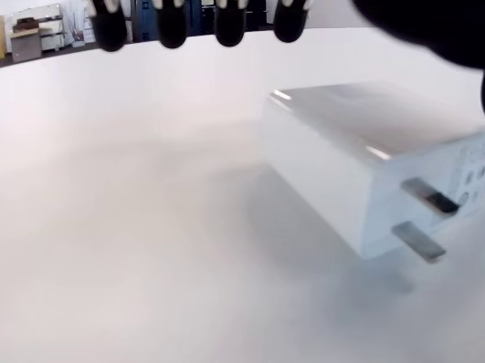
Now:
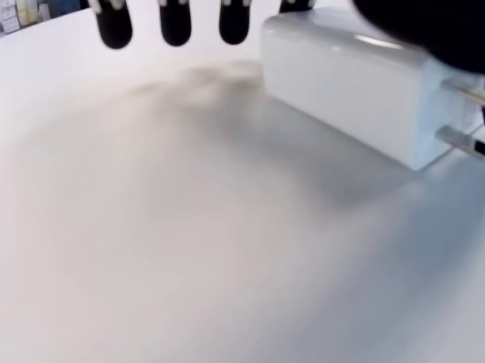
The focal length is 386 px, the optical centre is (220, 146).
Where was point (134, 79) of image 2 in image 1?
[164, 123]
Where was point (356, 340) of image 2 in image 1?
out of view
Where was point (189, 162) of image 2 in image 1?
[171, 210]
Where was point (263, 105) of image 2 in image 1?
[261, 168]
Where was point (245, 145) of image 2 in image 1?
[224, 204]
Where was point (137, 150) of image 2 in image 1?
[135, 190]
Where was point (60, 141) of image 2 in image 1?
[79, 169]
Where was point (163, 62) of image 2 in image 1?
[197, 110]
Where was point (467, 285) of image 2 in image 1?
out of view
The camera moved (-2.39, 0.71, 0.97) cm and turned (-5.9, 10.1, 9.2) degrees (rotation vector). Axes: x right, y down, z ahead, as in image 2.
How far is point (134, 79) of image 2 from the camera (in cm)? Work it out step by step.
Same point in image 1: (164, 123)
Lens distortion: small
With the camera's turn undone = (164, 123) rotated by (5.9, -10.1, -9.2) degrees = (85, 96)
Parallax in x = 85 - 134 = -49 px
Pixels from centre = 85 - 220 = -135 px
Depth = (focal length · move right - pixels from centre · move ahead) / parallax = (386 · (-2.39) - (-135) · 0.97) / (-49) = (-922.54 - (-130.95)) / (-49) = -791.59 / (-49) = 16.2 cm
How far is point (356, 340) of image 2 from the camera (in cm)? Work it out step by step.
Same point in image 1: out of view, so can't triangulate
Depth ≈ 5.1 cm
